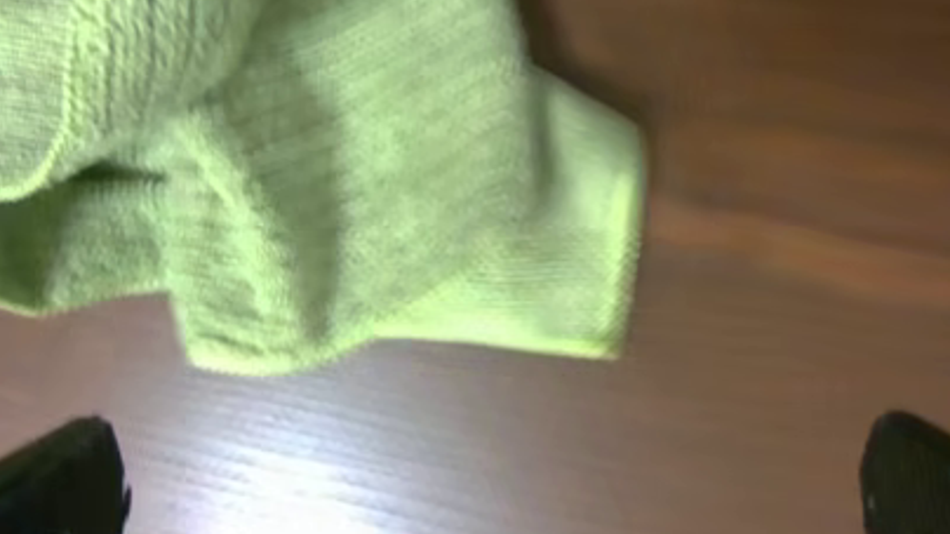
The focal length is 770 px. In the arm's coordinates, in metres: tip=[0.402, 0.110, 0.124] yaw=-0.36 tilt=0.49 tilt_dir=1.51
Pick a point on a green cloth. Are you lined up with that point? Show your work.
Green cloth: at (217, 111)
Spot straight below the gripper: (548, 335)
Error right in the picture ≈ -0.081 m
Error up in the picture ≈ 0.059 m
Picture right, in the arm's axes = (cos(yaw), sin(yaw)) = (cos(-0.36), sin(-0.36)) = (0.936, -0.352)
Picture up, in the arm's axes = (-sin(yaw), cos(yaw)) = (0.352, 0.936)
Move = error right · picture right + error up · picture up = -0.081 · (0.936, -0.352) + 0.059 · (0.352, 0.936) = (-0.055, 0.084) m
New position = tip + move = (0.402, 0.110) + (-0.055, 0.084) = (0.347, 0.194) m
Length of the move = √((-0.055)² + 0.084²) = 0.100 m
Lined up (within 0.02 m)? 0.100 ≥ 0.02, so no
